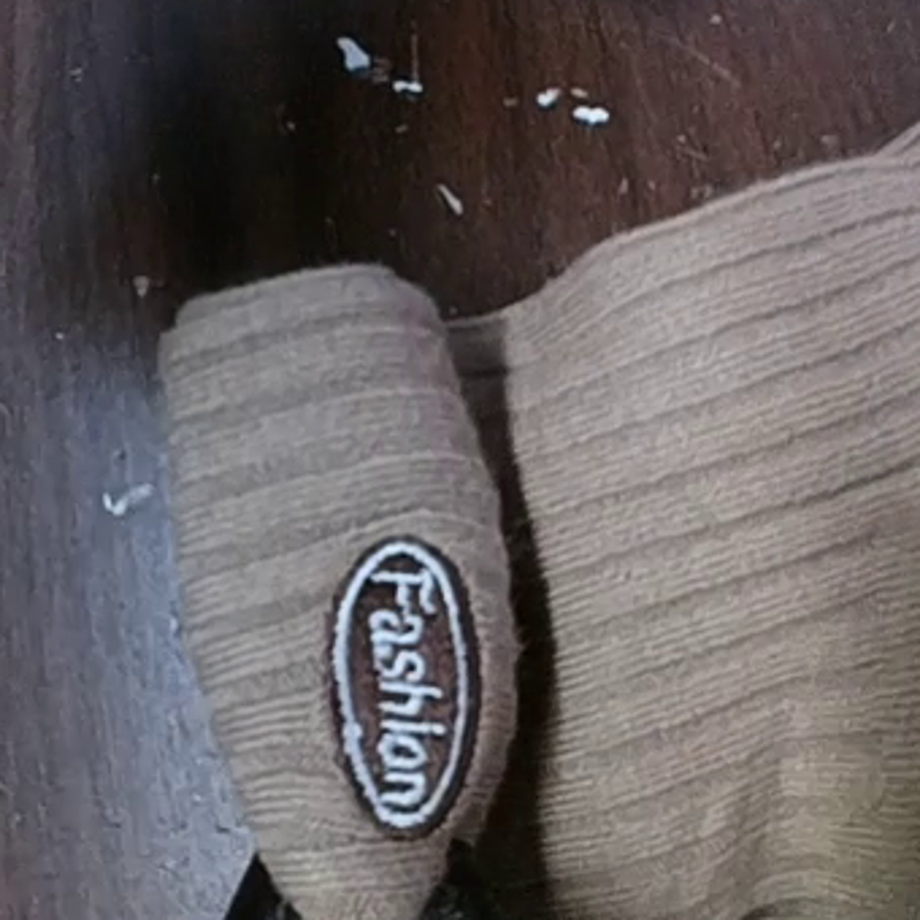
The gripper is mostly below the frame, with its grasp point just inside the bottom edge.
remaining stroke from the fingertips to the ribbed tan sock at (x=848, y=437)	22 mm
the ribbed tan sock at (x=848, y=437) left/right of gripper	right
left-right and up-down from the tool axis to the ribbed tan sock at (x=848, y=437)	55 mm right, 44 mm up
